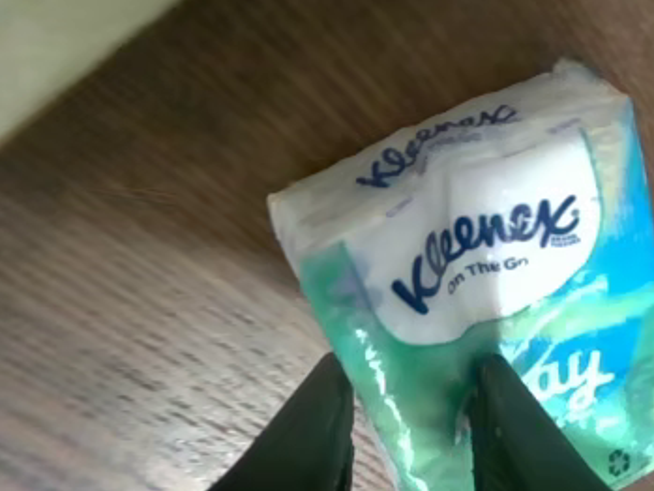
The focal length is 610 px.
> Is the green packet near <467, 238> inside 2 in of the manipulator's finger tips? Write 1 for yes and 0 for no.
1
